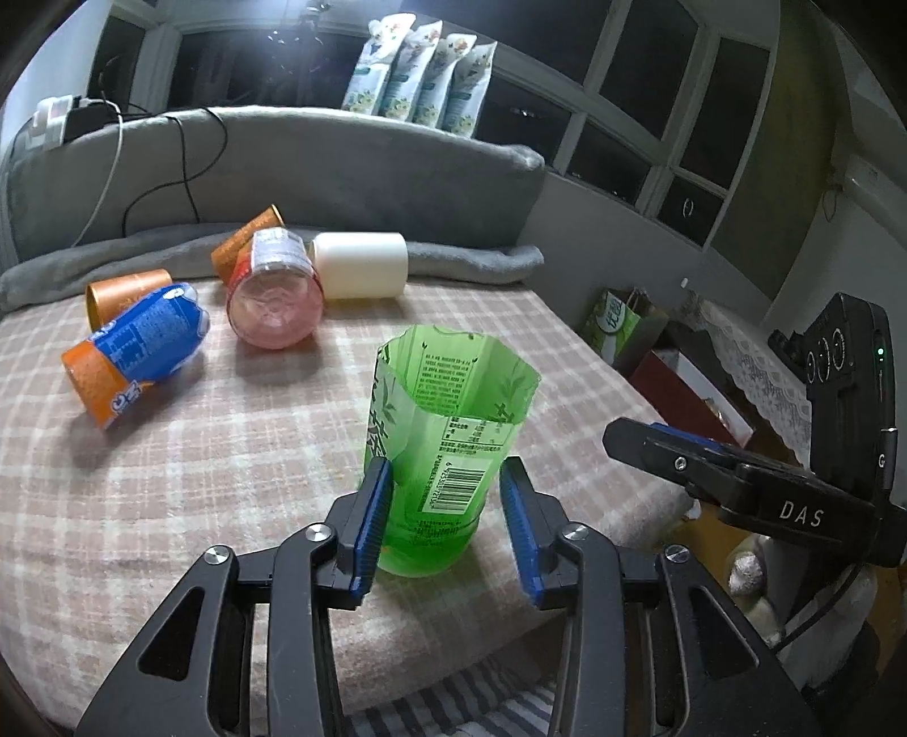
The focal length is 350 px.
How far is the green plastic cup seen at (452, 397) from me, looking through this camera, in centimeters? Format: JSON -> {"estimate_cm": 15.6}
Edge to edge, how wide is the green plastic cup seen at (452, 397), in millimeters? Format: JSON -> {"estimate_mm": 48}
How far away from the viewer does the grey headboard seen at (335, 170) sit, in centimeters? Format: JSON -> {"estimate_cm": 35.5}
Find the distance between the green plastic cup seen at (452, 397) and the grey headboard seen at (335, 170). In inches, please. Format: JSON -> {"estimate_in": 14.0}
